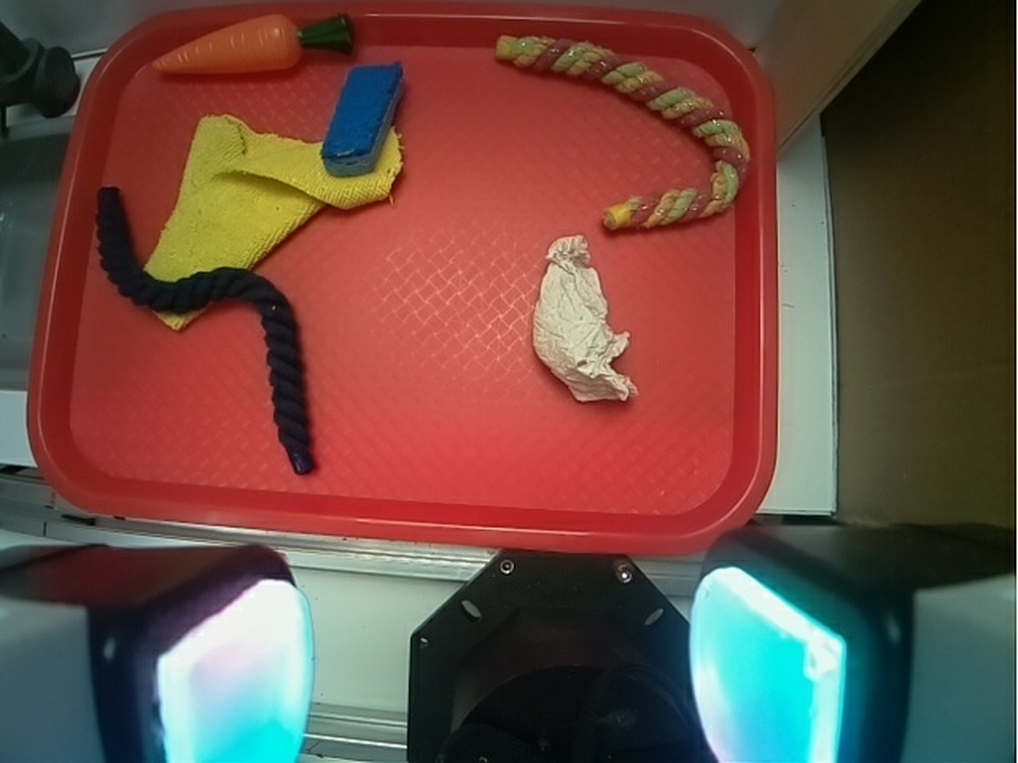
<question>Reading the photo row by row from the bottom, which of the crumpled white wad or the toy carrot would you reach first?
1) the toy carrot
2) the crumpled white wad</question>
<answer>2</answer>
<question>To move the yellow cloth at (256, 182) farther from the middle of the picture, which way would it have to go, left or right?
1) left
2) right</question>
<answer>1</answer>
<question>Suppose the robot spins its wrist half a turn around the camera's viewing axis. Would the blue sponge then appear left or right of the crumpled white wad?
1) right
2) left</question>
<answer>1</answer>
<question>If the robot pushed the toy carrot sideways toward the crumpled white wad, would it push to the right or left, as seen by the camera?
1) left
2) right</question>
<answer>2</answer>
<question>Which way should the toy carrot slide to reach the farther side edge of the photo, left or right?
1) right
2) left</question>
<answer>1</answer>
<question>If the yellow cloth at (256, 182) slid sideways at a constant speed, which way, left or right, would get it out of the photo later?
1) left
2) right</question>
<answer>2</answer>
